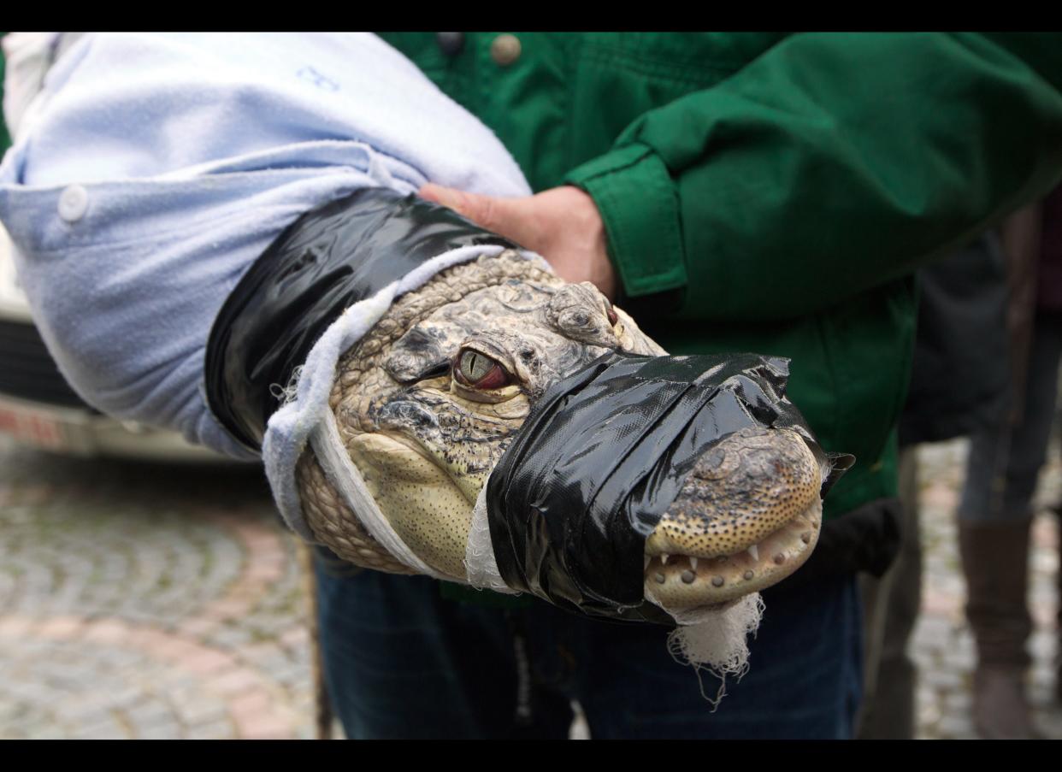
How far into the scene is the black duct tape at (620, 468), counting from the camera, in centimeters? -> 86.8
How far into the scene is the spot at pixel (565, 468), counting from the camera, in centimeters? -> 87.7
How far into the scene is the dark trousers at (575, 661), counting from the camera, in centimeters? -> 124.7
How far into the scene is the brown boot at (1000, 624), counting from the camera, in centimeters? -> 208.2
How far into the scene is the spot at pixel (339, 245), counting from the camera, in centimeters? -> 100.5
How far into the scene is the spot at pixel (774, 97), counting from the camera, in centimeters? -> 112.2
